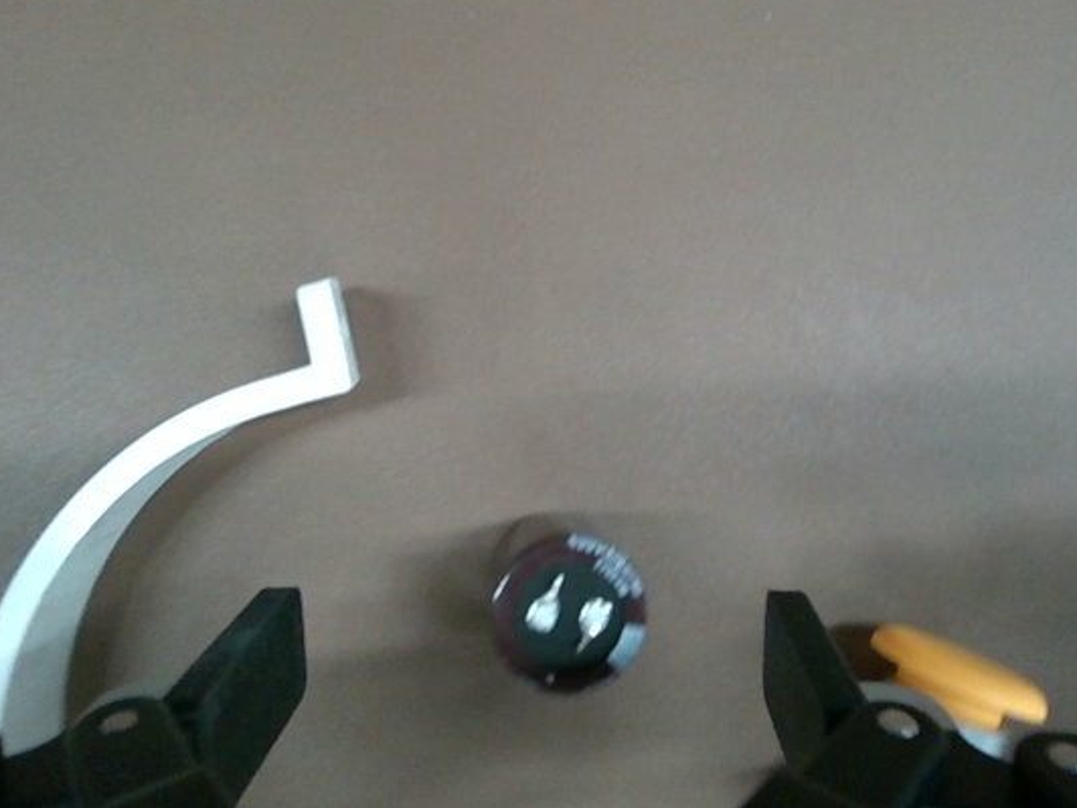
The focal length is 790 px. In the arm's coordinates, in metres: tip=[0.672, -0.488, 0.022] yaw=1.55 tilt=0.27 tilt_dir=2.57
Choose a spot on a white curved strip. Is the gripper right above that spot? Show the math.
White curved strip: at (21, 665)
Going straight down, the gripper lands at: (534, 635)
Error right in the image ~ -0.102 m
Error up in the image ~ -0.002 m
Image right, in the arm's axes = (cos(yaw), sin(yaw)) = (cos(1.55), sin(1.55)) = (0.021, 1.000)
Image up, in the arm's axes = (-sin(yaw), cos(yaw)) = (-1.000, 0.021)
Move = error right * image right + error up * image up = -0.102 * (0.021, 1.000) + (-0.002) * (-1.000, 0.021) = (0.000, -0.102) m
New position = tip + move = (0.672, -0.488) + (0.000, -0.102) = (0.672, -0.590) m
Distance to move = sqrt(0.000**2 + (-0.102)**2) = 0.102 m
Lined up (within 0.02 m)? 0.102 >= 0.02, so no
